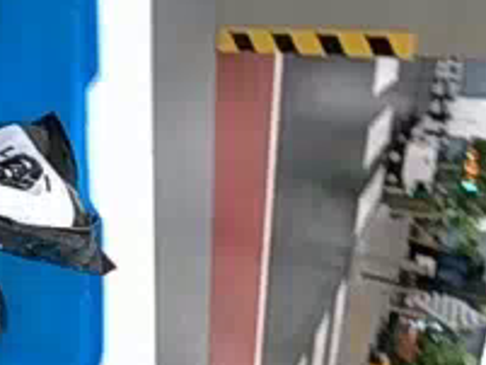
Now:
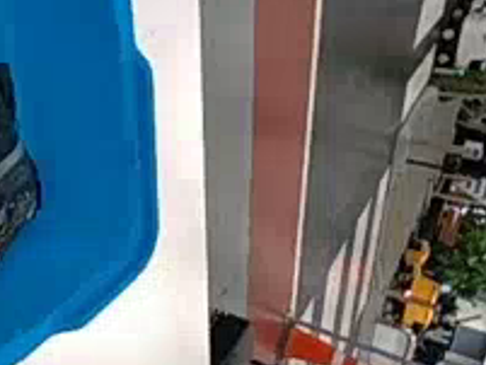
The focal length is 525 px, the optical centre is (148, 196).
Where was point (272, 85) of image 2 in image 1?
[230, 201]
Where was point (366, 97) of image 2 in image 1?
[321, 215]
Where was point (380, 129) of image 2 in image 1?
[336, 244]
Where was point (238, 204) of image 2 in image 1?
[197, 315]
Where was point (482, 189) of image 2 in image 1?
[436, 304]
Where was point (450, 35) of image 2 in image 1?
[397, 158]
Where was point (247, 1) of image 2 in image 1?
[207, 125]
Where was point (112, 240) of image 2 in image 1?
[65, 362]
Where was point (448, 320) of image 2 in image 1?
out of view
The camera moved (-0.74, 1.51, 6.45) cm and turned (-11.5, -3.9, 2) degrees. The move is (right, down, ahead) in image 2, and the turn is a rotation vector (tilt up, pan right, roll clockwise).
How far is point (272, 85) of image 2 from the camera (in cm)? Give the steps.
Same point in image 1: (230, 201)
Lens distortion: small
With the camera's turn undone = (230, 201) rotated by (11.5, 3.9, -2) degrees = (267, 90)
Shift in x = 267 − 272 = -5 px, too small to triangulate
Depth ≈ 276.5 cm
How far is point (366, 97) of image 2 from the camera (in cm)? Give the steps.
Same point in image 1: (321, 215)
Lens distortion: small
With the camera's turn undone = (321, 215) rotated by (11.5, 3.9, -2) degrees = (363, 101)
Shift in y = 101 − 97 = 4 px, too small to triangulate
Depth ≈ 457.5 cm
